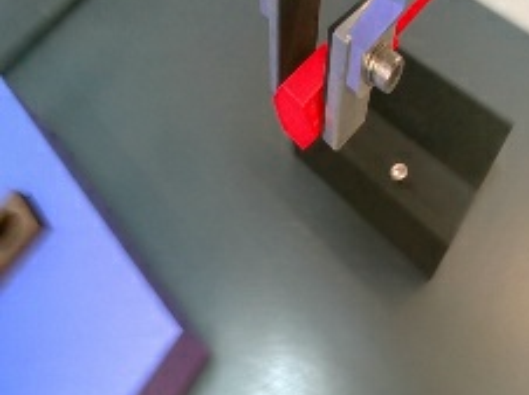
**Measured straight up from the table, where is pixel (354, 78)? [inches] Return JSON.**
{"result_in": 5.9}

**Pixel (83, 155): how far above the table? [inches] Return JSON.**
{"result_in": 0.0}

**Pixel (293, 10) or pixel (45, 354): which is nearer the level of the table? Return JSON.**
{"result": "pixel (45, 354)"}

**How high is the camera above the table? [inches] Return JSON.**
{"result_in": 9.5}

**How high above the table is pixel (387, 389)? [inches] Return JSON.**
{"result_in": 0.0}

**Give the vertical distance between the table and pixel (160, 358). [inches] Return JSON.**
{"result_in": 2.1}

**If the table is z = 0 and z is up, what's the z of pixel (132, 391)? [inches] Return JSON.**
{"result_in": 2.1}

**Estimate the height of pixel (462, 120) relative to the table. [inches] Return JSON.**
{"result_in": 1.1}

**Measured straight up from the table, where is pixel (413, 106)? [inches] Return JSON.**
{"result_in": 0.8}

